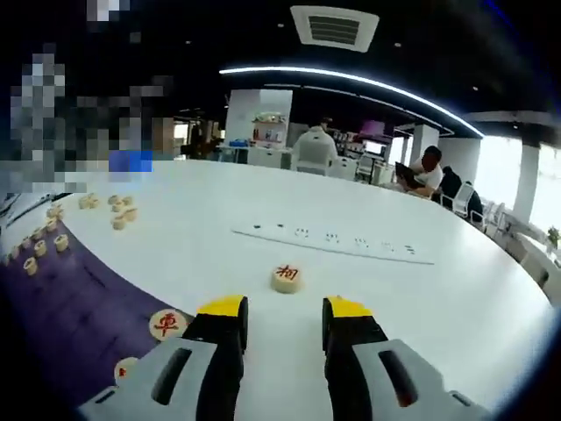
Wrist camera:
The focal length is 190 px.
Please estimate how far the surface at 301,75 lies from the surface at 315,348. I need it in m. ~4.836 m.
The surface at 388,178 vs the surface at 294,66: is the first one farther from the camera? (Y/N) Y.
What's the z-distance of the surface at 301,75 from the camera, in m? ~3.555 m.
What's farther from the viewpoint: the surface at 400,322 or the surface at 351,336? The surface at 400,322.
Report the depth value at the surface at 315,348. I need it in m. ~0.096 m.
